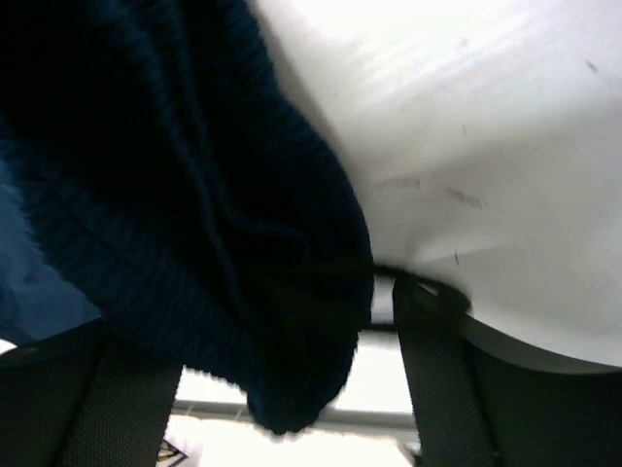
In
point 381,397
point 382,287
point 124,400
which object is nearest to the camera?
point 124,400

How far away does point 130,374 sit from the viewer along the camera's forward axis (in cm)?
9.0

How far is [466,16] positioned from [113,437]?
123 millimetres

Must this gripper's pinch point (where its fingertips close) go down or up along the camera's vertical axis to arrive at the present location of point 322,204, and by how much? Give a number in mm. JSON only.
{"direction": "up", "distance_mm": 28}

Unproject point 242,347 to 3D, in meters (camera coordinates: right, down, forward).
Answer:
(-0.021, 0.034, 0.118)

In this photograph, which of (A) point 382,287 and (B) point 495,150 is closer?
(B) point 495,150

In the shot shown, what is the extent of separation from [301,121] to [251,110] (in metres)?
0.015

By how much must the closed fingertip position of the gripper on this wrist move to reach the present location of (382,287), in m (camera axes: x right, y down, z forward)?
(0.035, 0.003, 0.006)

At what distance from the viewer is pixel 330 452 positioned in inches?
12.35

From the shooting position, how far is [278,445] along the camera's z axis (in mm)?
356

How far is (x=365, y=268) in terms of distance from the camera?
136 millimetres

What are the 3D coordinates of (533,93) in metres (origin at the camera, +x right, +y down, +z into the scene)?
(0.053, -0.035, 0.091)

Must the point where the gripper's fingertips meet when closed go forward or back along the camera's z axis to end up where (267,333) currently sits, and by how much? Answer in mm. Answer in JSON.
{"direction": "back", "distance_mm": 22}

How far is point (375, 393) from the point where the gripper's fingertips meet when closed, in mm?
112

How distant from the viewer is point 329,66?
0.346 ft

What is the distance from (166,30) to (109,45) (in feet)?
0.051

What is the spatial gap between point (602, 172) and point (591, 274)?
36mm

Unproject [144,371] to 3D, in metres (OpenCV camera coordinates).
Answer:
(-0.043, 0.034, 0.098)

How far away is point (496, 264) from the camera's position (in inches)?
5.03

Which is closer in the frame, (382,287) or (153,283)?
(153,283)

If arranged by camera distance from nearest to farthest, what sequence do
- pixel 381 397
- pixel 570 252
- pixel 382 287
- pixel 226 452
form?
pixel 570 252, pixel 382 287, pixel 381 397, pixel 226 452

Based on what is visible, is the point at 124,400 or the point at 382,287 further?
the point at 382,287

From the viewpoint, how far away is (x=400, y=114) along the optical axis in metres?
0.107

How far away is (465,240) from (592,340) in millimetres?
60

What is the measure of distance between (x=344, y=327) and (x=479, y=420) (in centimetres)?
6.8

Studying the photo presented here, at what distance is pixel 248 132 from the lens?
0.379 ft

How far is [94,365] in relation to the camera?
0.075 meters
